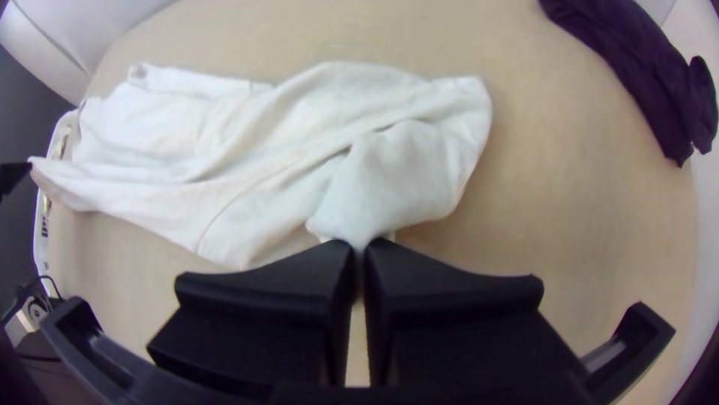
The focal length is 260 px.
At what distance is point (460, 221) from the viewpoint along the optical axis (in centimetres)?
15.3

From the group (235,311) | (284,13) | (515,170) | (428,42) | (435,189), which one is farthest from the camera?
(284,13)

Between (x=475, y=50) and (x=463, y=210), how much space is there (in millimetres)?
139

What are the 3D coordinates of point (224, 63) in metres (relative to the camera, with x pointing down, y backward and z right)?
(-0.141, -0.216, -0.143)

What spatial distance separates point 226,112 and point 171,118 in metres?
0.075

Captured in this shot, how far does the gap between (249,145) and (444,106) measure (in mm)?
132

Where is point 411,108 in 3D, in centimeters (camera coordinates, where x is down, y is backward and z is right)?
(-5.6, -14.8, 3.2)

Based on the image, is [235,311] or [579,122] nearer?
[235,311]

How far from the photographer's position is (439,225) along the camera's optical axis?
0.155 meters

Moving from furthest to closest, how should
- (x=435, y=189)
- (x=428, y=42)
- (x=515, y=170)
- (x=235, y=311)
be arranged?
(x=428, y=42) > (x=515, y=170) > (x=435, y=189) > (x=235, y=311)

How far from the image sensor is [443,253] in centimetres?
15.1

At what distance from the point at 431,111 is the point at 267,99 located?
11.3 centimetres

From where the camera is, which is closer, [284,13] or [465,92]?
[465,92]

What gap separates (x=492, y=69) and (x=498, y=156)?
0.079 m

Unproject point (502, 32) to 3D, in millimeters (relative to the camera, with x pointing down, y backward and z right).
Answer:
(-155, -176, 136)

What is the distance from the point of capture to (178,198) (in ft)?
0.544

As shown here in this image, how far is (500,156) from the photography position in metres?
0.156

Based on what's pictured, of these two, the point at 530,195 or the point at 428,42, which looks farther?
the point at 428,42

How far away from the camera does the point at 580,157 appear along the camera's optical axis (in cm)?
14.4

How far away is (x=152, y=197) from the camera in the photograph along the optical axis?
169mm

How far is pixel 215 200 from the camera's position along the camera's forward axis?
162 millimetres

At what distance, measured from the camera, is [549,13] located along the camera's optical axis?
165 mm

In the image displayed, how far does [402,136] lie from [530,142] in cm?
10.2
